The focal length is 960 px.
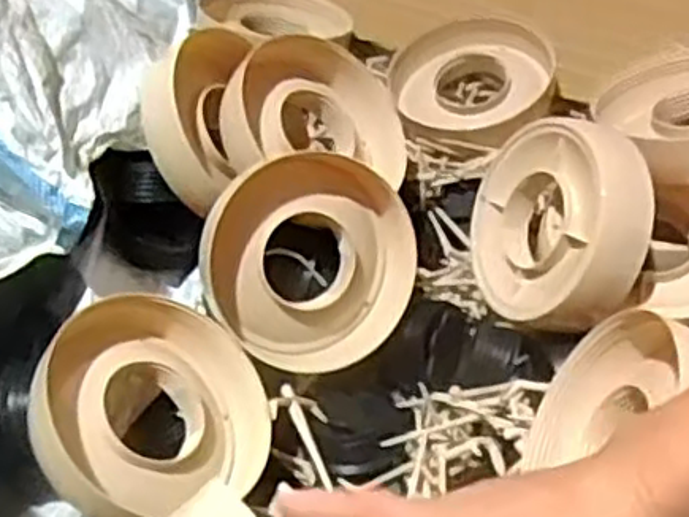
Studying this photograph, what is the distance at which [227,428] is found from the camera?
0.631 metres

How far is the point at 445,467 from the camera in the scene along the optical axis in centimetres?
68.0

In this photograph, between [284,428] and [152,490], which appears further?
[284,428]

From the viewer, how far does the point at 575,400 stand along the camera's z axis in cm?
63.6

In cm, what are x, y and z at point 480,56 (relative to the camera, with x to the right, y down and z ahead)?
(13.2, -19.5, 93.2)

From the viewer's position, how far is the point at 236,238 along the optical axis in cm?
69.9

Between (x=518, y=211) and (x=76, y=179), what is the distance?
32.6 cm

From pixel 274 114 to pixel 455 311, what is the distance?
208 millimetres

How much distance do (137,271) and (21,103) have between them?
0.148 meters

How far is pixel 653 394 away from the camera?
0.606 meters

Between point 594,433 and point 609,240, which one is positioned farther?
point 609,240

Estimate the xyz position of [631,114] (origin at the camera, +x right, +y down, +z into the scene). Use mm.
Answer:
(231, -115, 780)

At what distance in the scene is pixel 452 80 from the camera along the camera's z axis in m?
0.951

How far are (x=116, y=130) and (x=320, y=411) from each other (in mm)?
253

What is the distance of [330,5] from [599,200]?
0.451m

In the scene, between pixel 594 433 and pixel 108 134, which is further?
pixel 108 134

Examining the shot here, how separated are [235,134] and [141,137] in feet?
0.228

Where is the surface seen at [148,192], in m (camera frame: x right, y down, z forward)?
(-0.147, -0.049, 0.712)

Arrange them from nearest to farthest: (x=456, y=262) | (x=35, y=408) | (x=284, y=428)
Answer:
1. (x=35, y=408)
2. (x=284, y=428)
3. (x=456, y=262)

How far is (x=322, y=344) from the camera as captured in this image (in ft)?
2.350

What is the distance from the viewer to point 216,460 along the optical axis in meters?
0.614

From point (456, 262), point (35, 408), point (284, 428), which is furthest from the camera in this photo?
point (456, 262)

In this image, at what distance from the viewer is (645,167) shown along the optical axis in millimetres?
685
